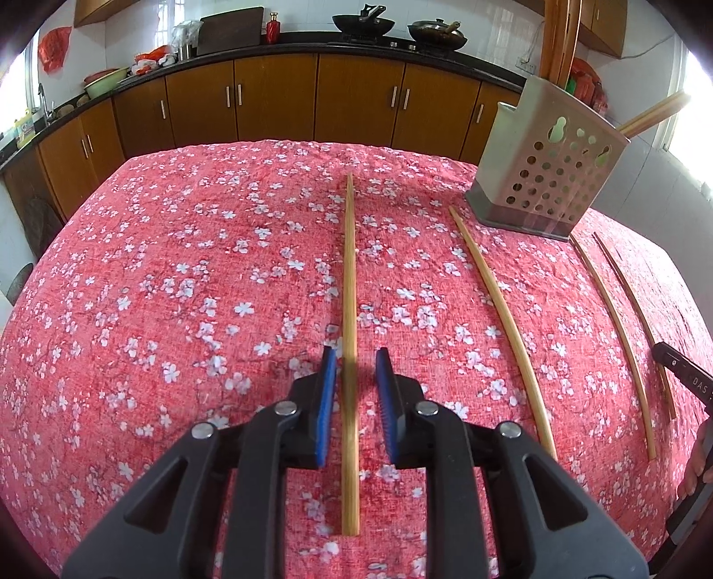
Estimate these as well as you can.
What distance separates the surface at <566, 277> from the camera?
approximately 7.8 in
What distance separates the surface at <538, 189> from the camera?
approximately 7.5 in
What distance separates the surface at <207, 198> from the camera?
approximately 8.2 in
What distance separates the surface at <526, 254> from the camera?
approximately 8.2 in
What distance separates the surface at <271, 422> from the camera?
approximately 2.7 in
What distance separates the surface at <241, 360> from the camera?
approximately 4.9 in
